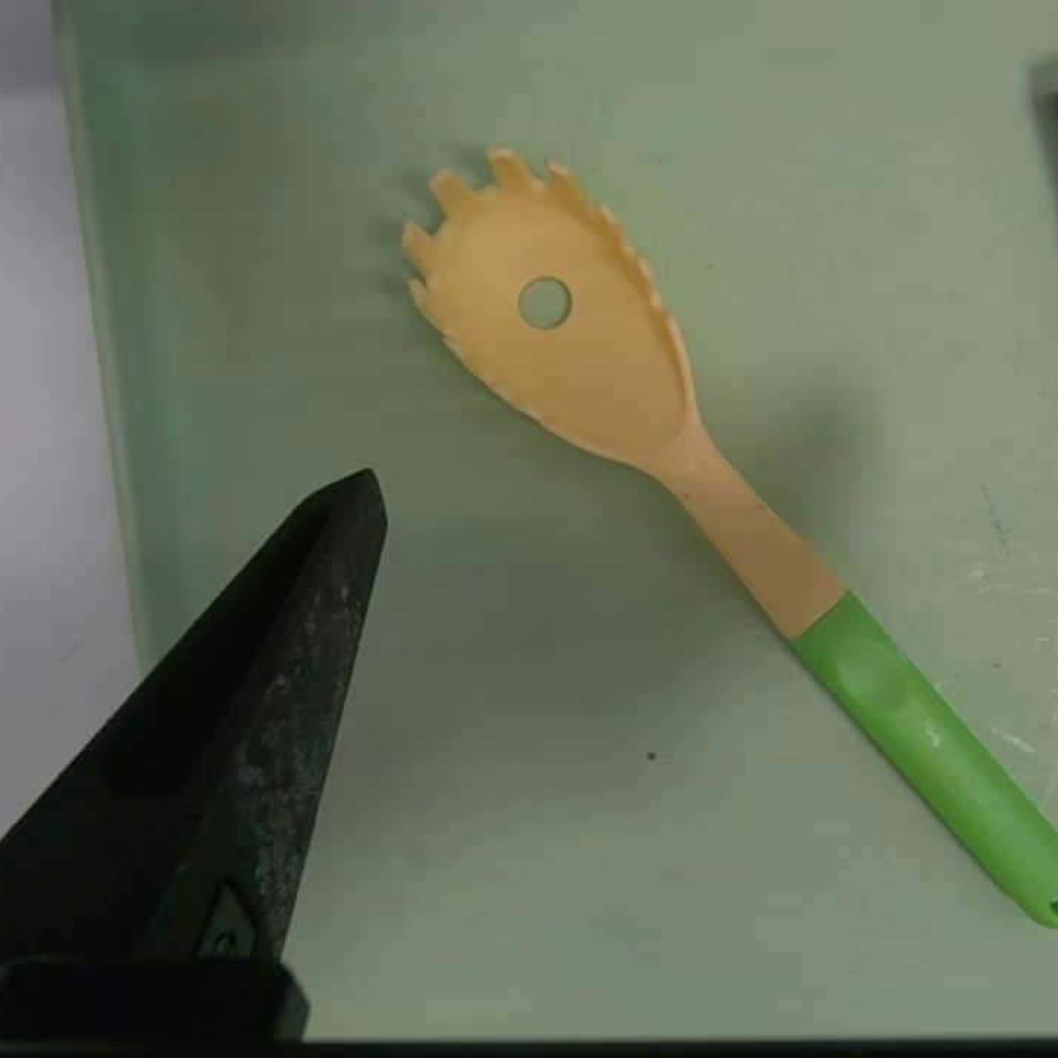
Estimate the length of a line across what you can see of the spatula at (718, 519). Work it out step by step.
Actual span ≈ 17.4 cm
Opposite edges: (444, 170), (1029, 915)
Span in pixels = √((1029 − 444)² + (915 − 170)²) = 947 px
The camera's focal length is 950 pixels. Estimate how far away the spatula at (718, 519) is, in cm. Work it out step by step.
Distance from the camera = focal length × actual span ÷ span in pixels = 950 × 17.4 ÷ 947 = 17.5 cm
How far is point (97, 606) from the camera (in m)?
0.181
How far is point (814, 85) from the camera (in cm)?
17.8
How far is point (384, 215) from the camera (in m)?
0.178
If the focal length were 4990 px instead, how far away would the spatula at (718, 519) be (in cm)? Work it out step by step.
Distance from the camera = focal length × actual span ÷ span in pixels = 4990 × 17.4 ÷ 947 = 91.7 cm
